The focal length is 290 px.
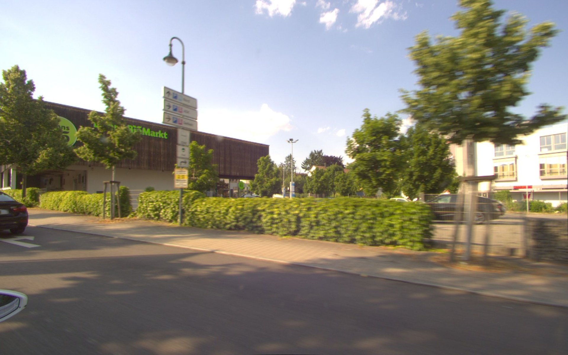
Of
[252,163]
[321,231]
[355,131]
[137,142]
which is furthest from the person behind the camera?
[252,163]

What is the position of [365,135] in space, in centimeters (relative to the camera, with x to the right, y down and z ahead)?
(418, -235, 1504)

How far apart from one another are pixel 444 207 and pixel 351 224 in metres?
2.20

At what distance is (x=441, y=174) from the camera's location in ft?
66.0

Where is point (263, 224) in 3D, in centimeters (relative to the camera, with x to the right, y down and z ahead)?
(-66, 123, 897)

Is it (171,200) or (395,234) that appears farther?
(171,200)

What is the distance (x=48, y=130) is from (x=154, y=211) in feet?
49.3

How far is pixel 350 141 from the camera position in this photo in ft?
50.9

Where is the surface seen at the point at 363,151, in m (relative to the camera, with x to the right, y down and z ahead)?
(4.19, -1.61, 15.41)

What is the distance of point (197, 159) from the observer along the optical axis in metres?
25.4

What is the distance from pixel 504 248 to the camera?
6.95m

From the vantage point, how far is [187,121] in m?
11.0

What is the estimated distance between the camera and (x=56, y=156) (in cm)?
1886

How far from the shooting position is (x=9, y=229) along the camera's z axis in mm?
8517

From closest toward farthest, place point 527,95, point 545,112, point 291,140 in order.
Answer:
point 527,95 → point 545,112 → point 291,140

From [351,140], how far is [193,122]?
8.27m

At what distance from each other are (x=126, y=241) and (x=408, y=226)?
7.42m

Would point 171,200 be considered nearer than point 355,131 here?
Yes

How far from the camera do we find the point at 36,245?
7.35 meters

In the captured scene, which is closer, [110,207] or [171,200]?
[171,200]

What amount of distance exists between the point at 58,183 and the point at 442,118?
4639 centimetres

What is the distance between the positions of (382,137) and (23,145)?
22.2 m

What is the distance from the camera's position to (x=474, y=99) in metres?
5.54
